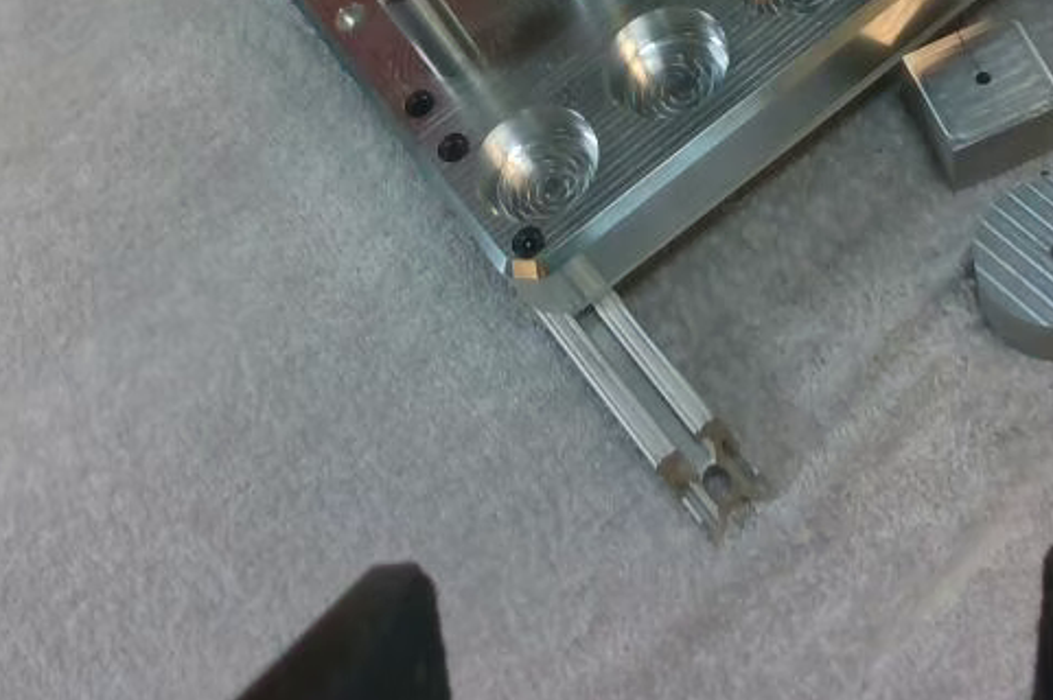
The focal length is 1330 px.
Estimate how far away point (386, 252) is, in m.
0.483
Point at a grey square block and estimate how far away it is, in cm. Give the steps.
Pixel: (984, 92)
Endpoints: (955, 32), (1017, 165)
Apparent size = √((1017 − 955)² + (165 − 32)²) = 147 px
Actual size ≈ 4.8 cm
Depth = focal length × actual size / apparent size = 1330 × 4.8 / 147 = 43.4 cm
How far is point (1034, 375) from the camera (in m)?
0.410
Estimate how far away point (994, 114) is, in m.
0.418
